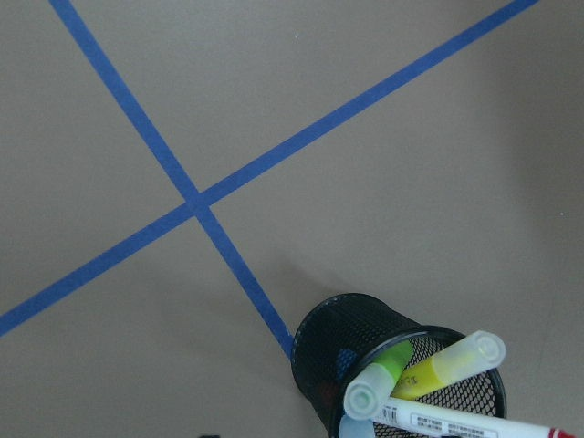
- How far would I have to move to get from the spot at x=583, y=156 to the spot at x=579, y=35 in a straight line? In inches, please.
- Roughly 3.7 inches.
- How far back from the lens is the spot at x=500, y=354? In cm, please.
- It's 17.7 centimeters away.
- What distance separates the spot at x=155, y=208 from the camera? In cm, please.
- About 25.8 centimeters from the camera.
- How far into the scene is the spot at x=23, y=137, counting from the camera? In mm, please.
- Approximately 242 millimeters.
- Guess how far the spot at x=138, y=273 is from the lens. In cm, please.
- It's roughly 25.7 centimeters from the lens.
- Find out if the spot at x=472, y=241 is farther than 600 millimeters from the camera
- Nope
